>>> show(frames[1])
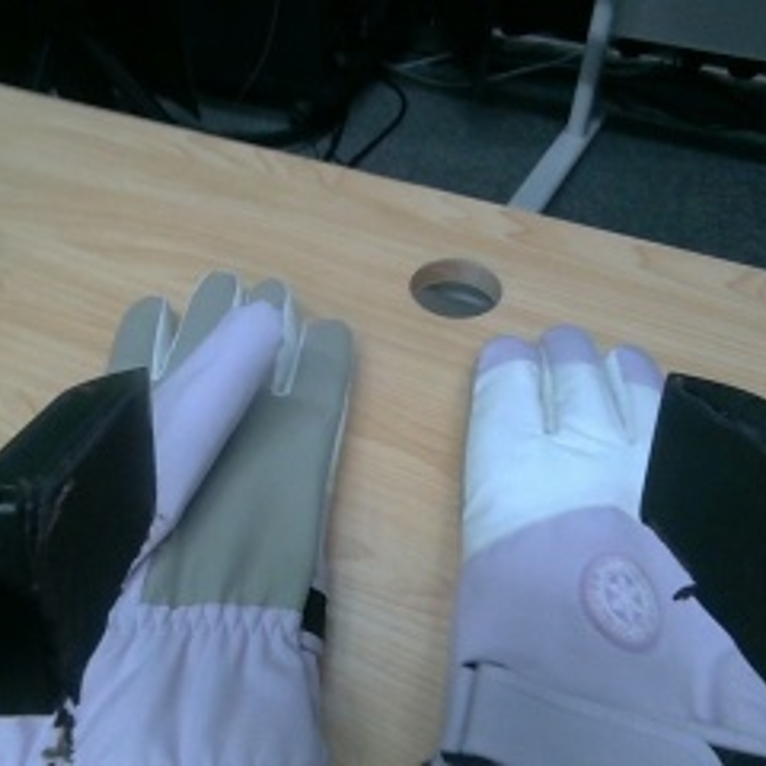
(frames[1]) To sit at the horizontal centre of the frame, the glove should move left.
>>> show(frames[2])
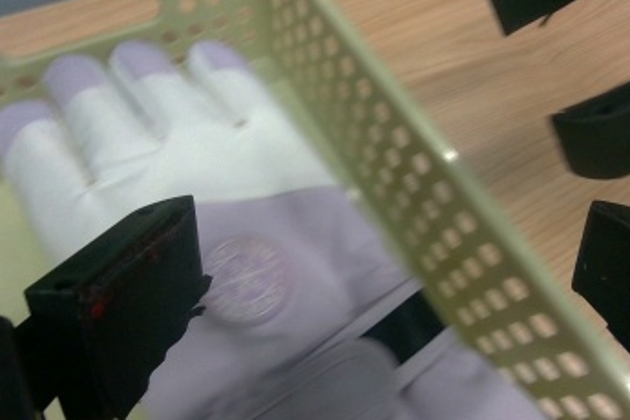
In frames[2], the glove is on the left.
